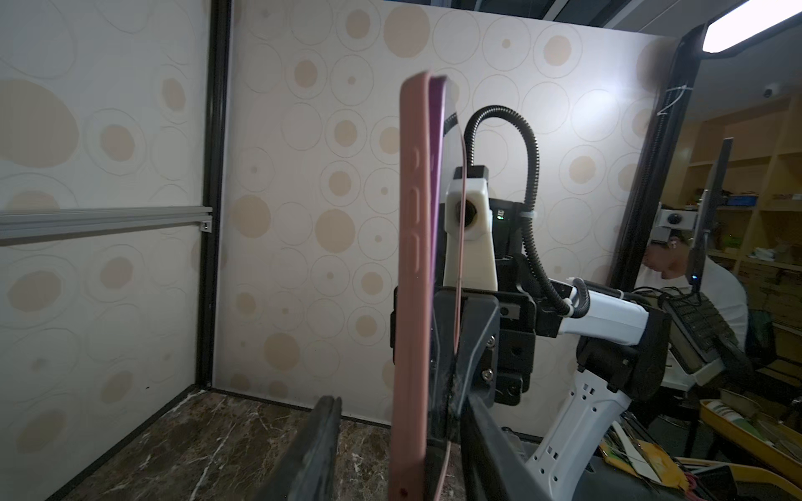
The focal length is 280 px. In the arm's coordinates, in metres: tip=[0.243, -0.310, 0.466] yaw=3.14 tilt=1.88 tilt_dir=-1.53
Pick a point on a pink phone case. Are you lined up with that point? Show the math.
Pink phone case: pixel (413, 310)
Where the gripper would land if it went straight down: (395, 412)
Offset right in the image ~ 0.001 m
Offset up in the image ~ -0.005 m (measured in the arm's xy plane; from this camera angle, the point appears above the landing spot)
Image right, in the arm's axes = (cos(yaw), sin(yaw)) = (cos(3.14), sin(3.14)) = (-1.000, 0.002)
Image up, in the arm's axes = (-sin(yaw), cos(yaw)) = (-0.002, -1.000)
Move = offset right * image right + offset up * image up = 0.001 * (-1.000, 0.002) + (-0.005) * (-0.002, -1.000) = (-0.001, 0.005) m
Target = tip + move = (0.243, -0.310) + (-0.001, 0.005) = (0.242, -0.305) m
Length of the move = sqrt((-0.001)**2 + 0.005**2) = 0.005 m
Lined up (within 0.02 m)? 0.005 < 0.02, so yes
